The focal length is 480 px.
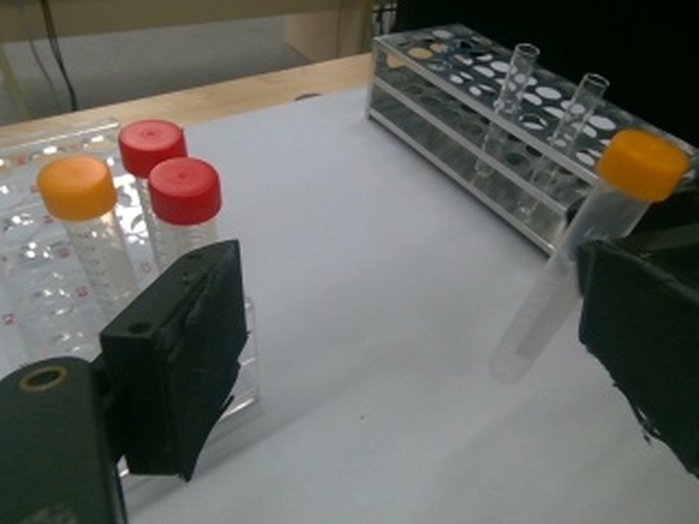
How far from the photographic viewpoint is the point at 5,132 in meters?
0.40

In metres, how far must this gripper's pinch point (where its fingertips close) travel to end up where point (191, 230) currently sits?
0.07

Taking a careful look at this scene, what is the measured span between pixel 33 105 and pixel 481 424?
1726 mm

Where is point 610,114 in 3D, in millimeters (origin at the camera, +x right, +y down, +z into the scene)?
(186, -105, 329)

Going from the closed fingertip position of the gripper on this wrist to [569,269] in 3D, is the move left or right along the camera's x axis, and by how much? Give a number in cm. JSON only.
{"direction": "right", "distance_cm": 5.7}

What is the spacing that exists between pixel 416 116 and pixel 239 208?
0.17m

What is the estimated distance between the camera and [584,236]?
0.447ft

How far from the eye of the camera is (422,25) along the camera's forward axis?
1.35 meters

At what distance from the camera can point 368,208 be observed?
13.61 inches

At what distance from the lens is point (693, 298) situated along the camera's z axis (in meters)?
0.07

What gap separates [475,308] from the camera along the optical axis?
0.944ft

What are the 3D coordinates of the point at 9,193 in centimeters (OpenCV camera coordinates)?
(-15.2, -3.1, 21.6)

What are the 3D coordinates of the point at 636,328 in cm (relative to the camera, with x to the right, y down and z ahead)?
(5.1, 1.2, 8.2)

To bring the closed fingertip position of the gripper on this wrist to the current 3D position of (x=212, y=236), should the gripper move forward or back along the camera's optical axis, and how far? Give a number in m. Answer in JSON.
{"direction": "forward", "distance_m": 0.047}

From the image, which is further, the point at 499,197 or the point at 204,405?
the point at 499,197

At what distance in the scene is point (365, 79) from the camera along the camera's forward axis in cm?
53.9

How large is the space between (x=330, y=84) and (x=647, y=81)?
59.4 cm

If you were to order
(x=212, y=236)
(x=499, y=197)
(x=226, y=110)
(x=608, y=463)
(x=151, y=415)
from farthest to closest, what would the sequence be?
(x=226, y=110), (x=499, y=197), (x=608, y=463), (x=212, y=236), (x=151, y=415)

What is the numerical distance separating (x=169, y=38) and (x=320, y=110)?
2079 mm

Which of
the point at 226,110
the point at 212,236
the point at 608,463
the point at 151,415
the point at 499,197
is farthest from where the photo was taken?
the point at 226,110

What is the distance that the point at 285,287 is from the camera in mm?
285

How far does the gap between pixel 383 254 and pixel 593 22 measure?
809 millimetres

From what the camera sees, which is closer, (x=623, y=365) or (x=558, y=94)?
(x=623, y=365)

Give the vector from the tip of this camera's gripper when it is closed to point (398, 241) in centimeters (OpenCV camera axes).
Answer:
(2.0, -1.6, 21.2)

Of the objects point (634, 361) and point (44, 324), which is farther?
point (44, 324)

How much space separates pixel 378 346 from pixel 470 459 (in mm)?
74

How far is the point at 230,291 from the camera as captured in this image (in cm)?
9.2
